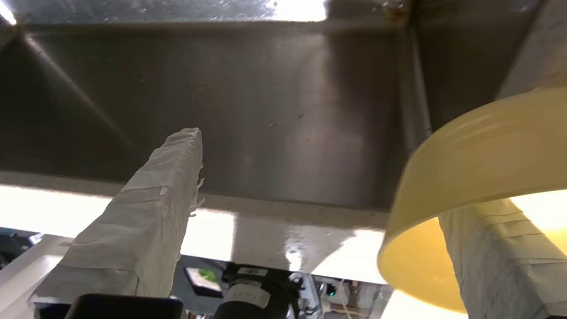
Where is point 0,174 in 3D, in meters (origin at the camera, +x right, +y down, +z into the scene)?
(-0.256, 0.014, 0.293)

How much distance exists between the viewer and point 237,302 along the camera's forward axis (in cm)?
39.0

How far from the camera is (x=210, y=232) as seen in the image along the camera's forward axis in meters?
0.272

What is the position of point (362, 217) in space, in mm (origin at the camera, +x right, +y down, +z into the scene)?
(54, 40, 224)

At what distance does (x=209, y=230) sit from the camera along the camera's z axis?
27.0cm

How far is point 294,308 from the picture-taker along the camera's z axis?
436 millimetres

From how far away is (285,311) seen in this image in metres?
0.414

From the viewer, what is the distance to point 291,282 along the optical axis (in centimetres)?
41.5

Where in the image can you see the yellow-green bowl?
(496, 146)

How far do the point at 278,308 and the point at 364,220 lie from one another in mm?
237

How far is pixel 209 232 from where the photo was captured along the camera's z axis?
0.895 ft

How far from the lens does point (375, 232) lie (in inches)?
8.68

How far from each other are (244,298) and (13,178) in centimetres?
26.8
